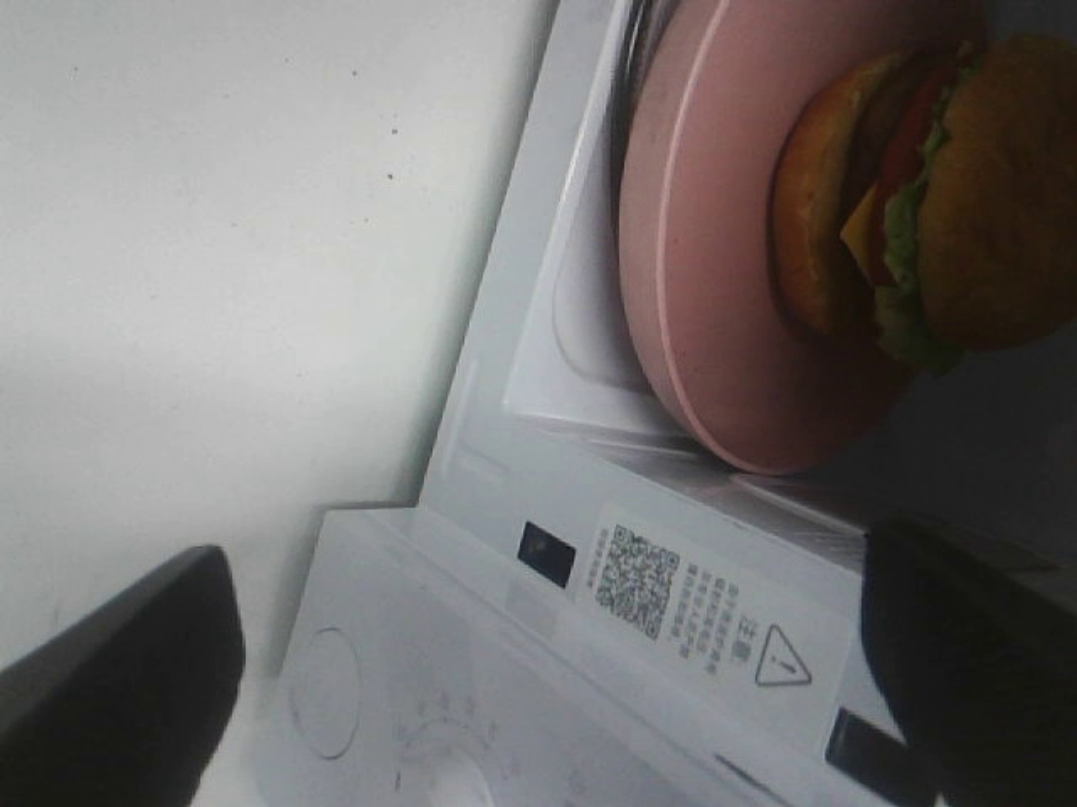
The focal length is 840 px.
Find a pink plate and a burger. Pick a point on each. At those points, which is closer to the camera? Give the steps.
Pink plate: pixel (771, 395), depth ≈ 33.7 cm
Burger: pixel (926, 194), depth ≈ 27.0 cm
Depths: 27.0 < 33.7
Closer: burger
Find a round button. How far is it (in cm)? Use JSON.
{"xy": [323, 693], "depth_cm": 24.3}
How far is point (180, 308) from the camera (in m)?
0.232
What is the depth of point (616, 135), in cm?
26.8
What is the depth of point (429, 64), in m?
0.263
